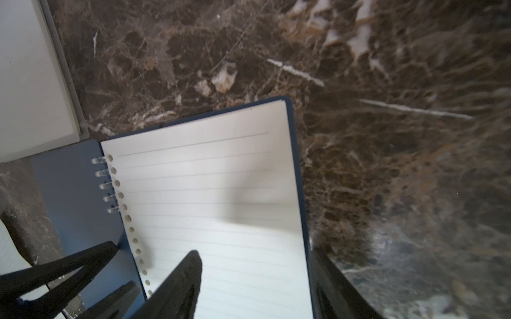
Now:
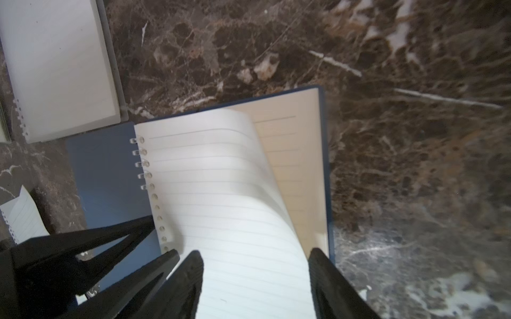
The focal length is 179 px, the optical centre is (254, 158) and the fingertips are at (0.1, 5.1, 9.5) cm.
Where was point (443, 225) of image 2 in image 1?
[419, 246]
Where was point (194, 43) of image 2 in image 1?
[148, 53]
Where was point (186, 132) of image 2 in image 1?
[152, 149]
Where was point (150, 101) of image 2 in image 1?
[109, 117]
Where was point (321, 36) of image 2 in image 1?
[279, 43]
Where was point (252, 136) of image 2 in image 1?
[220, 154]
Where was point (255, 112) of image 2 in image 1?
[219, 128]
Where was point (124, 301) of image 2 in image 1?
out of view
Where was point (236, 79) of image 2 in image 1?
[194, 92]
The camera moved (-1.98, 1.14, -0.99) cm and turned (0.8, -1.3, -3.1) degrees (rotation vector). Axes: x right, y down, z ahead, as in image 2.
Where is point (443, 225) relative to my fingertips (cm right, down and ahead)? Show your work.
Match in image 1: (419, 246)
Lens distortion: small
Corrected for the turn = (419, 246) rotated by (-0.8, 1.3, 3.1) degrees = (423, 260)
Shift in y = 260 - 225 = 35 px
Pixels from centre = 260 - 158 = 102 px
Depth = (focal length · move down - pixels from centre · move ahead) / shift = (179 · 1.14 - 102 · (-0.99)) / 35 = (204.06 - (-100.98)) / 35 = 305.04 / 35 = 8.7 cm
Right of the camera ≈ 9.2 cm
Down from the camera ≈ 3.1 cm
From the fingertips = (right, down, depth) - fingertips = (9.2, 3.1, 8.7) - (0.1, 5.1, 9.5) = (9.1, -2.0, -0.8) cm
Would the fingertips close on that exact spot? no
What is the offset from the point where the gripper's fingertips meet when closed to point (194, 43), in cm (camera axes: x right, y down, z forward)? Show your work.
Match in image 1: (148, 53)
Lens distortion: small
Corrected for the turn = (148, 53) rotated by (-0.8, 1.3, 3.1) degrees = (160, 52)
Shift in x = 160 - 194 = -34 px
Pixels from centre = 160 - 254 = -94 px
Depth = (focal length · move right - pixels from centre · move ahead) / shift = (179 · (-1.98) - (-94) · (-0.99)) / (-34) = (-354.42 - 93.06) / (-34) = -447.48 / (-34) = 13.2 cm
Right of the camera ≈ -4.3 cm
Down from the camera ≈ -7.9 cm
From the fingertips = (right, down, depth) - fingertips = (-4.3, -7.9, 13.2) - (0.1, 5.1, 9.5) = (-4.4, -13.0, 3.7) cm
Would the fingertips close on that exact spot? no
